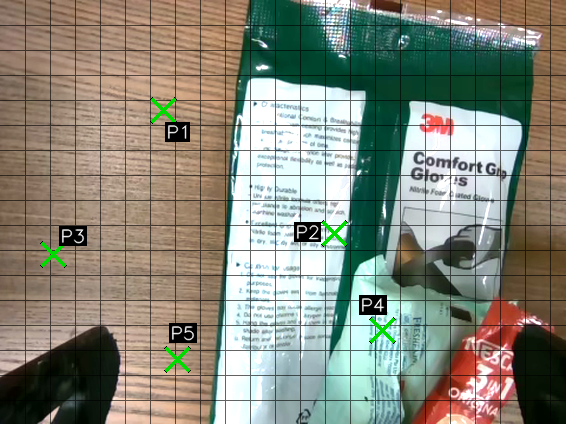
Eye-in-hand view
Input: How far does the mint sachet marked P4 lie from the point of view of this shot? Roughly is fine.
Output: about 139 millimetres
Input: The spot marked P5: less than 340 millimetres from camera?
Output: yes
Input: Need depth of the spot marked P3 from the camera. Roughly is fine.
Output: about 177 millimetres
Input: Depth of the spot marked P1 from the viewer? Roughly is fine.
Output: about 174 millimetres
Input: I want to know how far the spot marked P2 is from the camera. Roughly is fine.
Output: about 168 millimetres
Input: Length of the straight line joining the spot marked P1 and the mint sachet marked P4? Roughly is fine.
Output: about 131 millimetres
